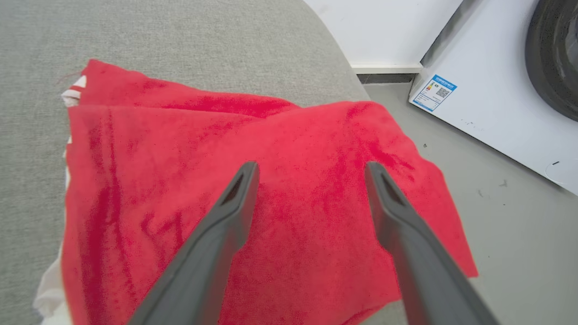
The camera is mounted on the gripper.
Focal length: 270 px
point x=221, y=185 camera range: 14.0 centimetres.
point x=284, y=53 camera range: 25.9 centimetres.
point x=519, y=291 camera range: 58.2 centimetres.
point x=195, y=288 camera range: 6.5 centimetres.
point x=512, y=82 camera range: 63.1 centimetres.
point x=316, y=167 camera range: 16.1 centimetres.
